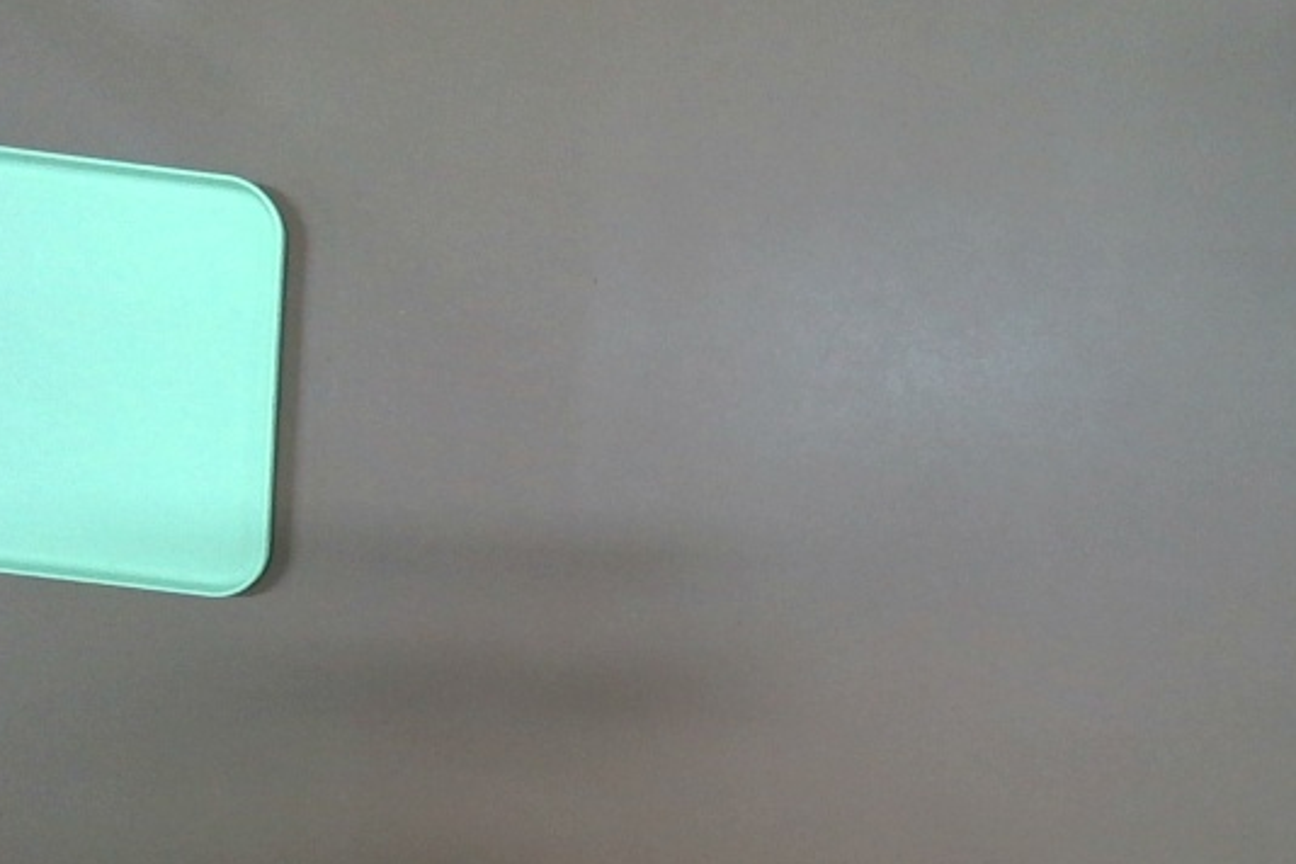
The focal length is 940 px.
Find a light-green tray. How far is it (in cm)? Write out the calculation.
Pixel: (120, 282)
Opposite edges: (105, 580), (125, 163)
Apparent size = √((125 − 105)² + (580 − 163)²) = 417 px
True size ≈ 26.6 cm
Depth = focal length × true size / apparent size = 940 × 26.6 / 417 = 60.0 cm
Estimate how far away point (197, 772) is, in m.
0.638
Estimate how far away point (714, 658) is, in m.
0.627
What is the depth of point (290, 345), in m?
0.599
